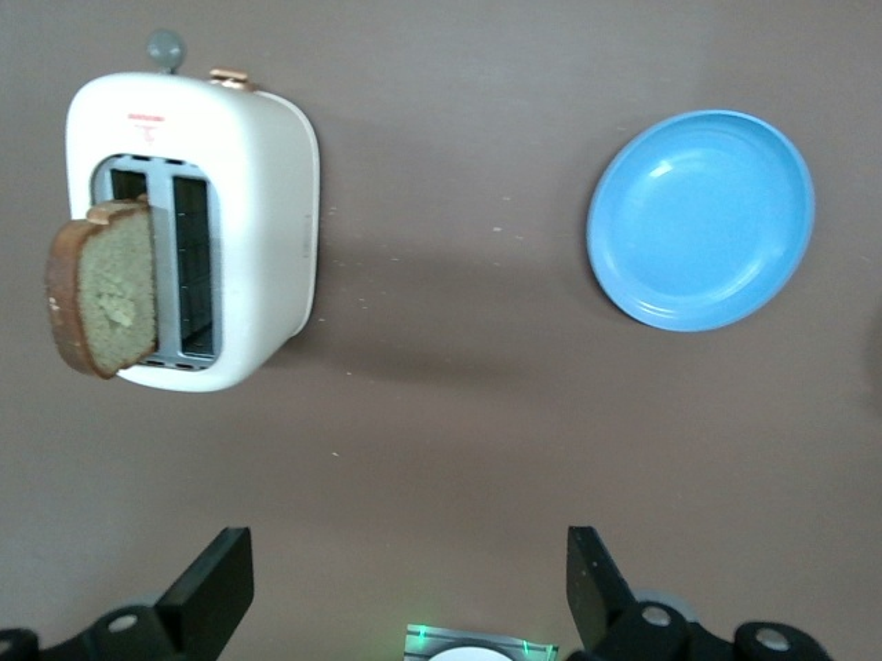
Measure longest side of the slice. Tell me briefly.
close to 10.8 centimeters
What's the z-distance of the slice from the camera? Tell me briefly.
Around 32.0 centimeters.
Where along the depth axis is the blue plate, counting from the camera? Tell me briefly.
49.2 centimeters from the camera.
